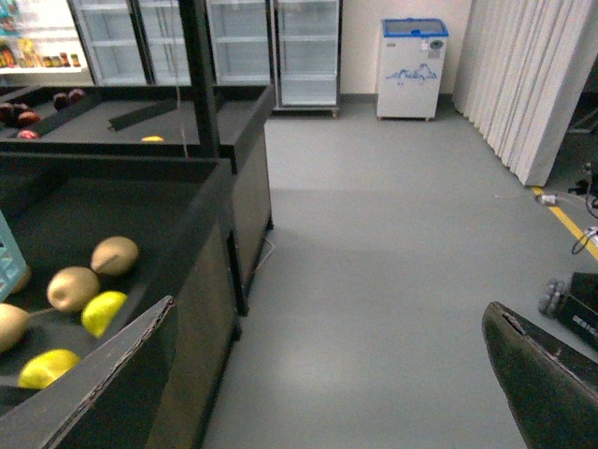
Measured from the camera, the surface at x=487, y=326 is 9.9 centimeters away.
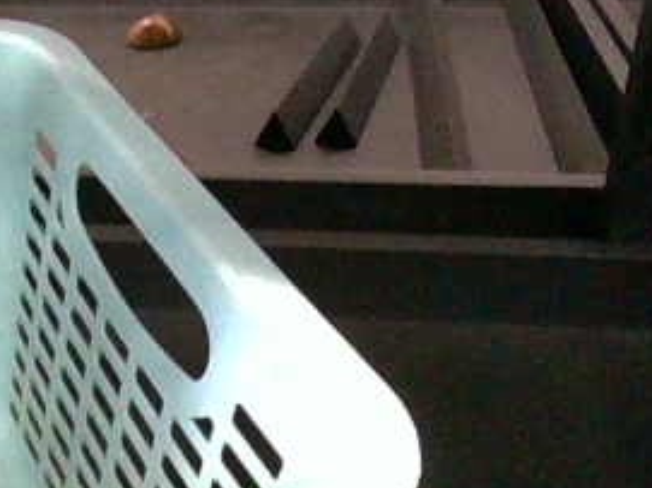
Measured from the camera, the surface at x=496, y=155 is 108.4 centimeters away.
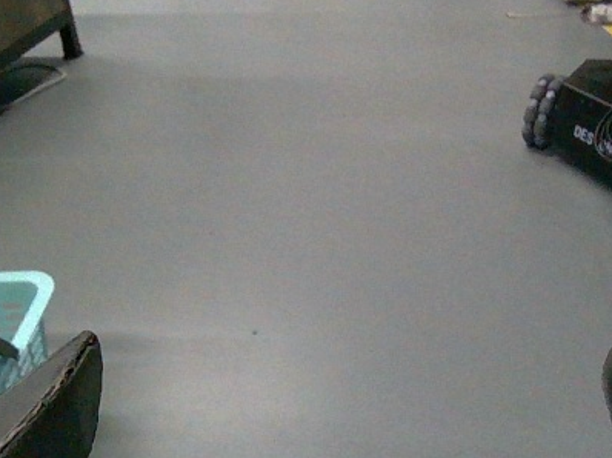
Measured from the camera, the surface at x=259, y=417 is 74.2 centimeters away.
